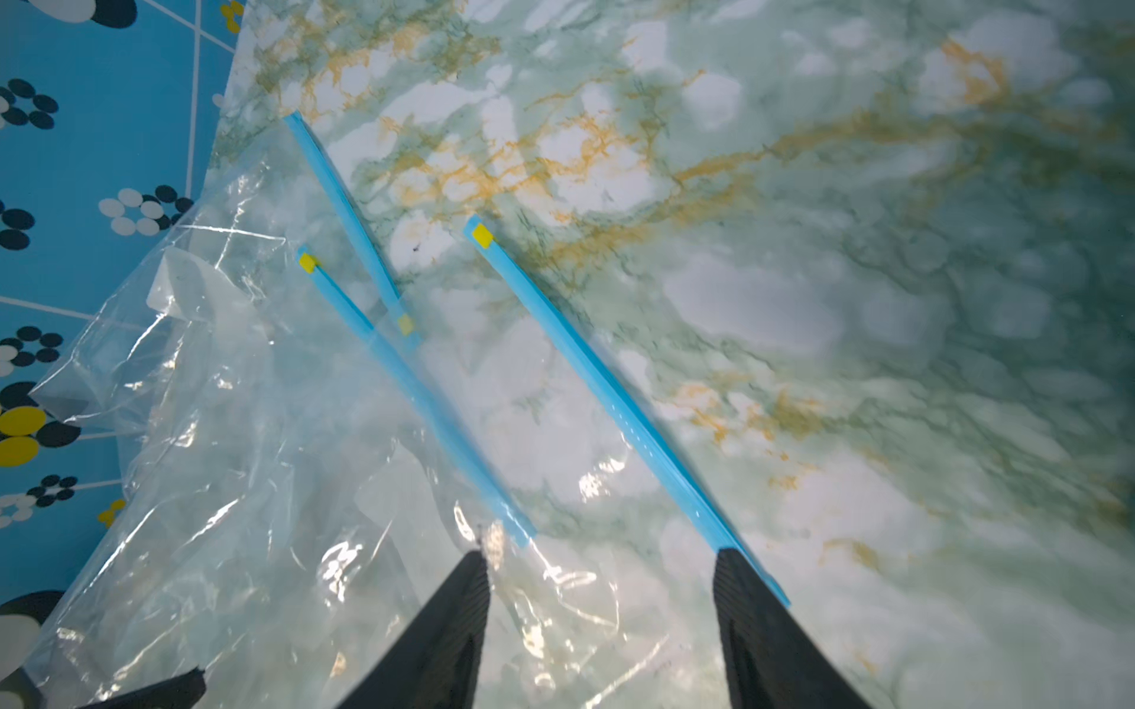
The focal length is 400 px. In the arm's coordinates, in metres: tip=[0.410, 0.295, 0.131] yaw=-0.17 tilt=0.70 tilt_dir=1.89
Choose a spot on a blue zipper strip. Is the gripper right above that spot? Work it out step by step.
Blue zipper strip: at (640, 432)
Spot straight below the gripper: (674, 488)
Gap right in the image ≈ -0.017 m
Gap up in the image ≈ 0.026 m
Image right, in the arm's axes = (cos(yaw), sin(yaw)) = (cos(-0.17), sin(-0.17)) = (0.986, -0.169)
Image up, in the arm's axes = (-sin(yaw), cos(yaw)) = (0.169, 0.986)
Move = gap right * image right + gap up * image up = -0.017 * (0.986, -0.169) + 0.026 * (0.169, 0.986) = (-0.012, 0.029) m
Goal = tip + move = (0.410, 0.295) + (-0.012, 0.029) = (0.398, 0.324) m
Distance to move = sqrt((-0.012)^2 + 0.029^2) = 0.031 m
Lined up (within 0.02 m)? 0.031 >= 0.02, so no
